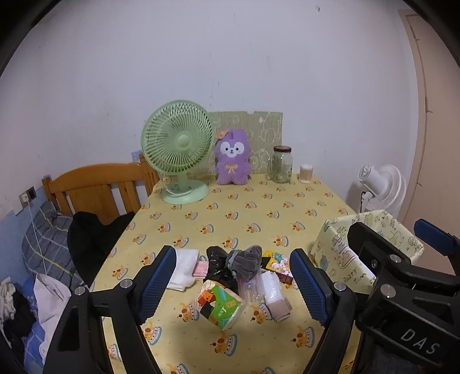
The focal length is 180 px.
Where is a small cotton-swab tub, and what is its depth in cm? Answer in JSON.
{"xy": [305, 173], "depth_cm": 66.6}
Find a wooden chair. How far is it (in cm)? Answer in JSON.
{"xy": [95, 190], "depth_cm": 74.3}
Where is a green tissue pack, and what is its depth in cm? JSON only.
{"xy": [221, 306], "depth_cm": 21.9}
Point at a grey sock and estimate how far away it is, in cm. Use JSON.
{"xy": [246, 260], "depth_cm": 27.5}
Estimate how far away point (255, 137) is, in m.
0.709
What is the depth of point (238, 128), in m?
0.688
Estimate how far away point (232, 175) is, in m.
0.660
